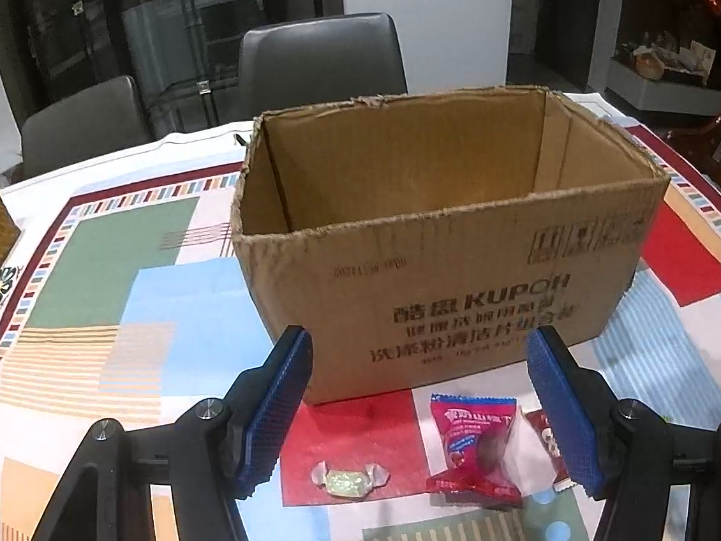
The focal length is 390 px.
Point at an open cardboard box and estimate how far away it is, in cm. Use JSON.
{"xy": [457, 270], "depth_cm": 18.3}
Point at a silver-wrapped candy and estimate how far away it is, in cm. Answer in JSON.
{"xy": [349, 478], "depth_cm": 20.0}
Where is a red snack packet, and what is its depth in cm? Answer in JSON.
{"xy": [474, 442], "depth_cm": 19.8}
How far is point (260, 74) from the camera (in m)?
0.780
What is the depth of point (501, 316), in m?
0.218
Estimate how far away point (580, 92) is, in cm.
262.4
